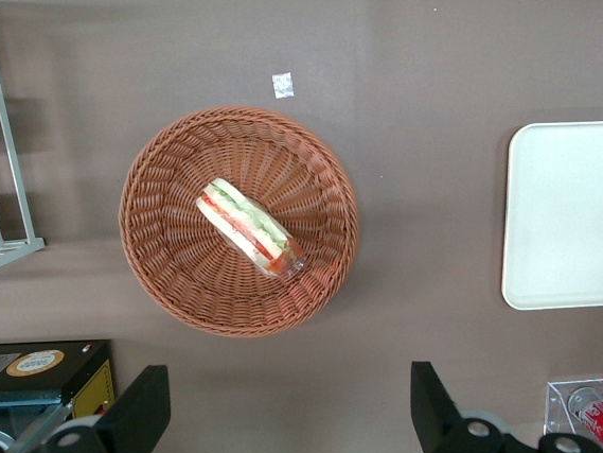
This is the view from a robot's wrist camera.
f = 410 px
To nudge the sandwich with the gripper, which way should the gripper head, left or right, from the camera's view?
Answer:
left
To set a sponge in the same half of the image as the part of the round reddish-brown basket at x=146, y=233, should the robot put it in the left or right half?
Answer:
left
